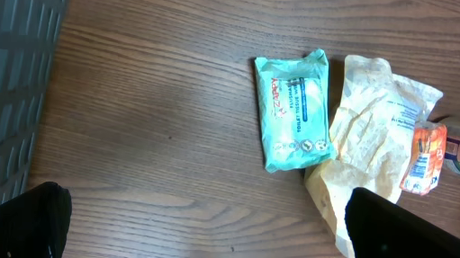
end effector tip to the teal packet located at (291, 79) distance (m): 0.23
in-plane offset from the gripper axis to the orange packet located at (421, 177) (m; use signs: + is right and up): 0.23, -0.14
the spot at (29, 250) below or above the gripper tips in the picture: below
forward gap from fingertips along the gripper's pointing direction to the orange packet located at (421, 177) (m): 0.17
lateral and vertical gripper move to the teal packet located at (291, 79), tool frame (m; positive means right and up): 0.09, -0.05
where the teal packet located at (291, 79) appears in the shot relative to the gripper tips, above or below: above
